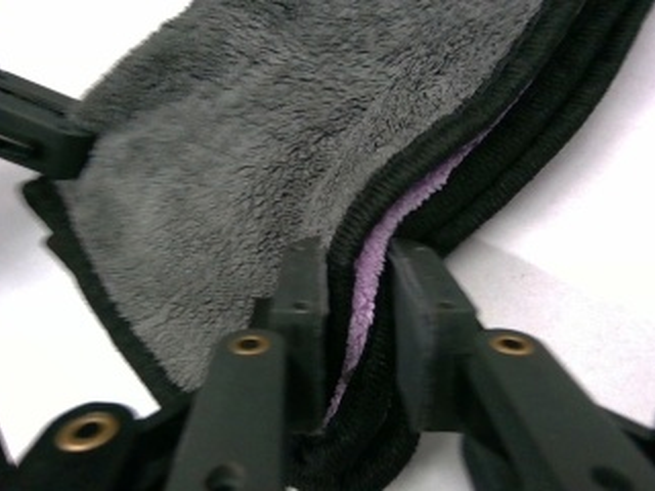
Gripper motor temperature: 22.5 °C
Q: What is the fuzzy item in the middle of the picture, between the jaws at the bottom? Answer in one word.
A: Towel
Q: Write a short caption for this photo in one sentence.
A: Black gripper jaws close around the edge of folded gray and purple cloth with black trim on a white surface.
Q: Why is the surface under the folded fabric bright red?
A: The surface under the fabric isn't red; it is white.
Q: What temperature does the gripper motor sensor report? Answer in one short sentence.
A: The gripper motor temperature is 22.5 °C.
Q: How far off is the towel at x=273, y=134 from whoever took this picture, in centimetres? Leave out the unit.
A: 13.4
